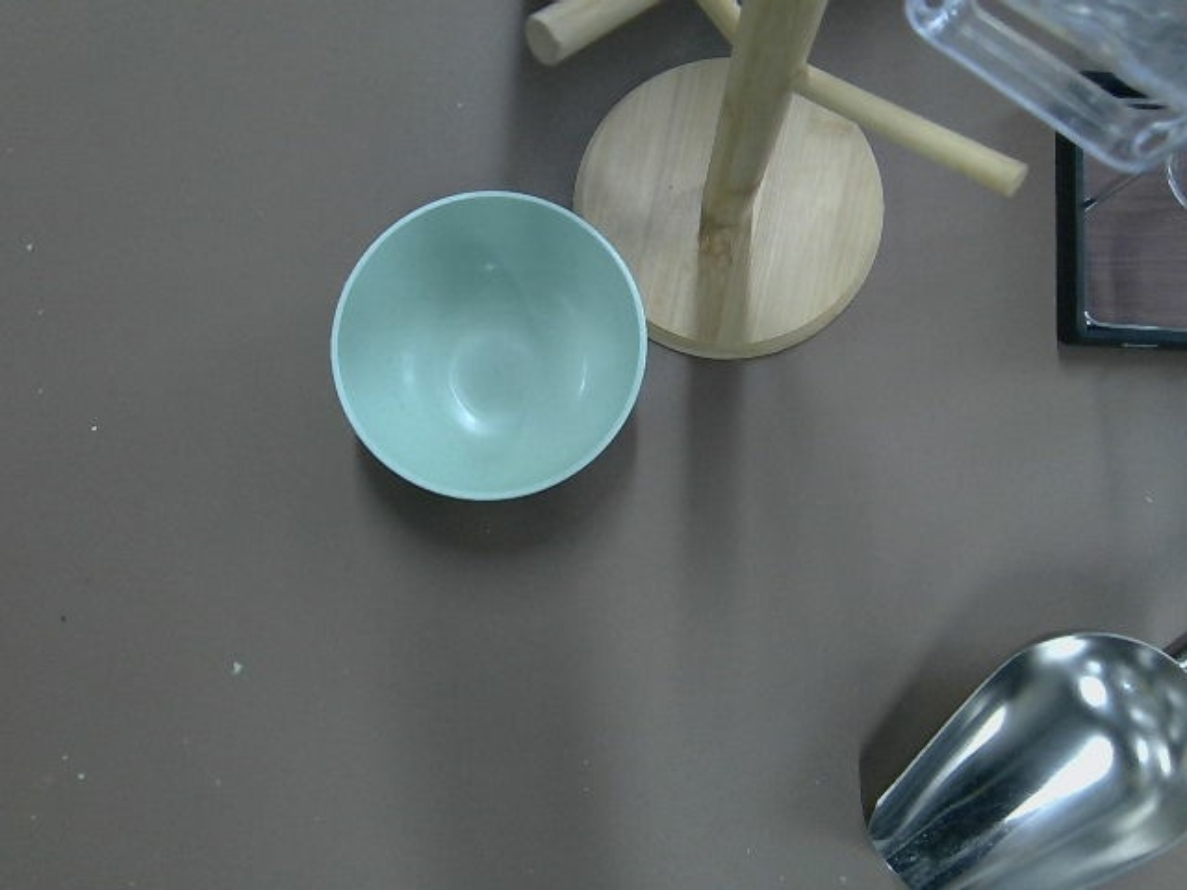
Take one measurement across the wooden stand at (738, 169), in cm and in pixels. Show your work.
Physical span ≈ 14.7 cm
Edge pixels: (639, 86), (867, 276)
Span in pixels = sqrt((867 - 639)^2 + (276 - 86)^2) = 297 px
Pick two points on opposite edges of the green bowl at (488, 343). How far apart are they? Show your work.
Physical span ≈ 13.4 cm
Edge pixels: (331, 346), (646, 346)
Span in pixels = 646 - 331 = 315 px
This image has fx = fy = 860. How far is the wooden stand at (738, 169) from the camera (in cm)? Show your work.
Depth = focal length * physical span / span in pixels = 860 * 14.7 / 297 = 42.6 cm
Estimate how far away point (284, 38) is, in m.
0.448
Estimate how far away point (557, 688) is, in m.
0.400
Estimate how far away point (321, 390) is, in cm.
42.3
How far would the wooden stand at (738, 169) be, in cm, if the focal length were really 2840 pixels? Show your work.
Depth = focal length * physical span / span in pixels = 2840 * 14.7 / 297 = 140.6 cm
